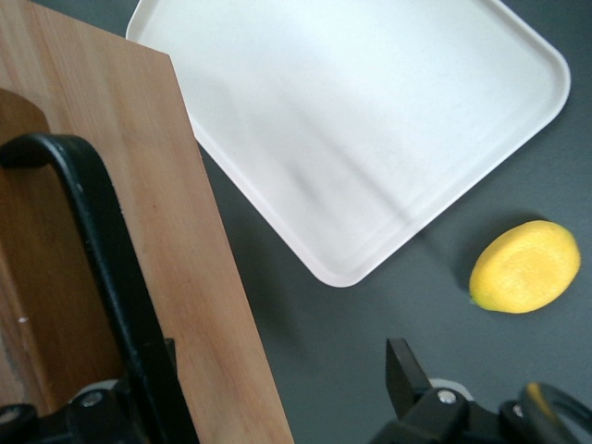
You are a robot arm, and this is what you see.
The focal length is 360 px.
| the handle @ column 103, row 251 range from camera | 107 mm. |
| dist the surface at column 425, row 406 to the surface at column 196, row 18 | 410 mm. |
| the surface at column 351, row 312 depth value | 370 mm. |
